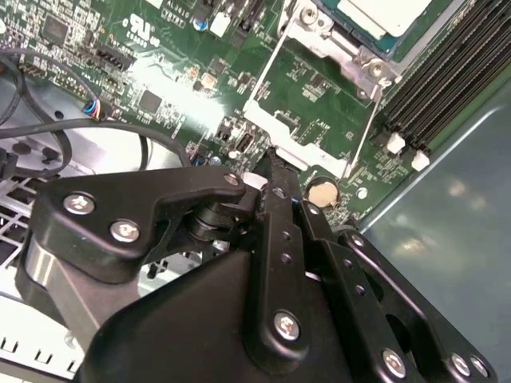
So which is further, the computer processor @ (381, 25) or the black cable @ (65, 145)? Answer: The black cable is further.
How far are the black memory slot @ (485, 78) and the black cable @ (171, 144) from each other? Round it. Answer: Looks like 0.18 metres.
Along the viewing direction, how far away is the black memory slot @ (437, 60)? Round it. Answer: Somewhere near 0.17 metres.
